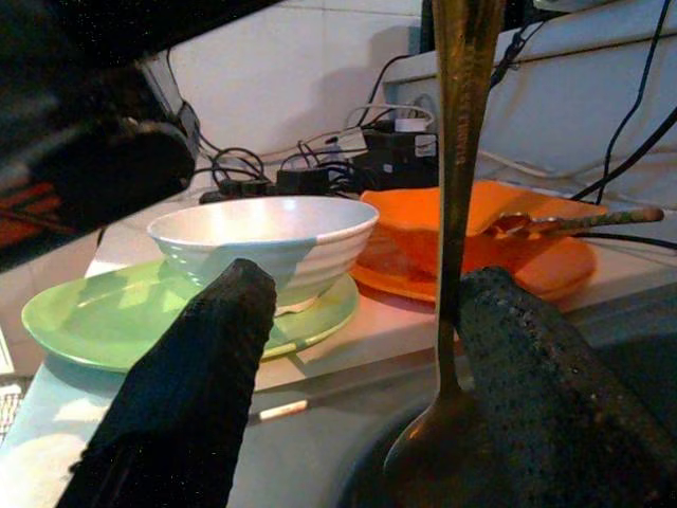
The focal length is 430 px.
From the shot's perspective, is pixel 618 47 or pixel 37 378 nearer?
pixel 37 378

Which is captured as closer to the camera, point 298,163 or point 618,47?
point 618,47

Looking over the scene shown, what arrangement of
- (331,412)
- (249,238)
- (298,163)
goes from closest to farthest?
(331,412)
(249,238)
(298,163)

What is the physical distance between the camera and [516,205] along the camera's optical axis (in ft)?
1.342

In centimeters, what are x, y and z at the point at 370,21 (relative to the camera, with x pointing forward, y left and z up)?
(81.3, -6.5, 44.0)

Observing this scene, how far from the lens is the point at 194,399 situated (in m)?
0.061

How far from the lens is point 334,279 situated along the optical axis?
0.294m

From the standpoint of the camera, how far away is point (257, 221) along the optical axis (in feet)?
1.164

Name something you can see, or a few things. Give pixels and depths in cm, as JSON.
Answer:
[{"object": "brass-coloured spoon", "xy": [465, 159], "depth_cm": 7.8}, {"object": "utensil", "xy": [575, 223], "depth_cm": 25.9}]

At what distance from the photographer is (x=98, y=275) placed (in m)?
0.361

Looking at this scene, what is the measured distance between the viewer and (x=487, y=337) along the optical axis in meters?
0.083

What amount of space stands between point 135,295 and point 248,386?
311mm

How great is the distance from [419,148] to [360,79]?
24.5cm

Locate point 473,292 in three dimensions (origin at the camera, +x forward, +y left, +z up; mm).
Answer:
(93, -30, -10)

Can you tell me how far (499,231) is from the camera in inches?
11.02

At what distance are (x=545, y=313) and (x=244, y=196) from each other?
1.992 ft

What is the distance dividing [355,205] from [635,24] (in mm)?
329

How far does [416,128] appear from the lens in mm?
683
